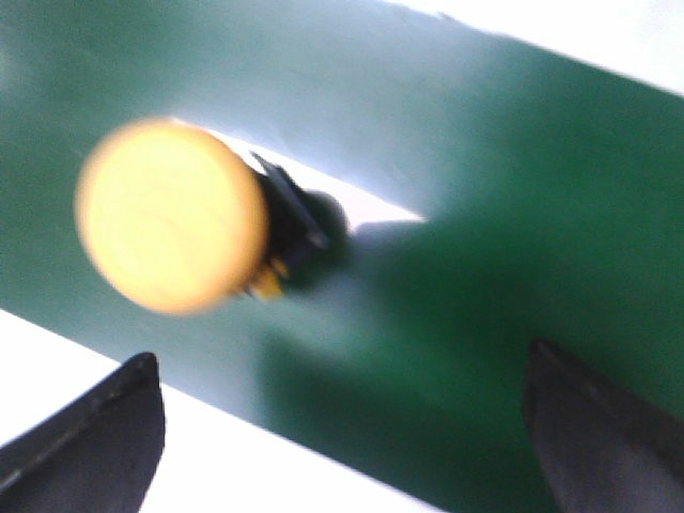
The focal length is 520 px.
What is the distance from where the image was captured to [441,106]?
0.567 feet

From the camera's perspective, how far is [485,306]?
0.562ft

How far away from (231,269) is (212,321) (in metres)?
0.084

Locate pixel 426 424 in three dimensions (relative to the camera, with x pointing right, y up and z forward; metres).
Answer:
(0.029, -0.059, 0.174)

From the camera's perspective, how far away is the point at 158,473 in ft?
0.646

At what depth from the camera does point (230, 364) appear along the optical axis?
0.185 m

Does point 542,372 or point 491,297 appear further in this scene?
point 491,297

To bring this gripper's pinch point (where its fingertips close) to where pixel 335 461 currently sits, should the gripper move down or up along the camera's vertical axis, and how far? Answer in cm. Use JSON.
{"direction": "down", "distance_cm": 4.2}

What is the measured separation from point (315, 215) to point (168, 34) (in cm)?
8.2

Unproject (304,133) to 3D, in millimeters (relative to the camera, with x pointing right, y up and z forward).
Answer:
(-12, 38, 179)

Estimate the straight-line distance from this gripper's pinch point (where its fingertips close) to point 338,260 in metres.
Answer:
0.067

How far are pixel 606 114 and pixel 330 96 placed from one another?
0.088 metres

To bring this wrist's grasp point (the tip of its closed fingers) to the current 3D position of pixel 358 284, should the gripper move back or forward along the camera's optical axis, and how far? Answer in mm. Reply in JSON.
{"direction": "forward", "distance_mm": 61}

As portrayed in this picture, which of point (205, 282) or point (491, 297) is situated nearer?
point (205, 282)

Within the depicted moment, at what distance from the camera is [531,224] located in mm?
169

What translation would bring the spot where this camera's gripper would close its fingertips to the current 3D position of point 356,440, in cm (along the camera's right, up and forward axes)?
(0.3, -3.4, 6.1)

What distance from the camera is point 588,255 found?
16.7cm

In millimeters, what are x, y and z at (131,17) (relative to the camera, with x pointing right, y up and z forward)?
(-73, 80, 188)

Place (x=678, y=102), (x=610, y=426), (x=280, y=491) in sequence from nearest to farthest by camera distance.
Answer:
(x=610, y=426)
(x=678, y=102)
(x=280, y=491)

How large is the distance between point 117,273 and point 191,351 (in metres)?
0.083

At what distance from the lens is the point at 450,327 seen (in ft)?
0.567

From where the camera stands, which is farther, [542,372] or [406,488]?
[406,488]

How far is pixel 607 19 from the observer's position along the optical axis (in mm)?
168

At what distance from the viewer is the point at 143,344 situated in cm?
18.9

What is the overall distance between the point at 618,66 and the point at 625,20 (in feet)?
0.049

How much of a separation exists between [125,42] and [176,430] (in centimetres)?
14.0

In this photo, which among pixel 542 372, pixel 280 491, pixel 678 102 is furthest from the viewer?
pixel 280 491
